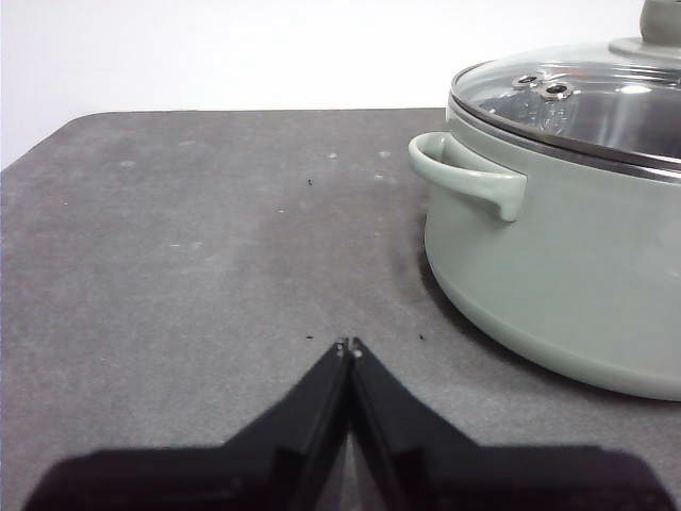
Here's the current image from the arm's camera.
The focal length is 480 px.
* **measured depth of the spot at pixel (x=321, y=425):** 8.6 centimeters.
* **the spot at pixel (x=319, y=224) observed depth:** 43.5 centimeters.
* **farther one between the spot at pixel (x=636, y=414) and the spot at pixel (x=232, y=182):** The spot at pixel (x=232, y=182).
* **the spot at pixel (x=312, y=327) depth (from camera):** 31.7 centimeters.
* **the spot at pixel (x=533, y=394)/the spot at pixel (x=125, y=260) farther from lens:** The spot at pixel (x=125, y=260).
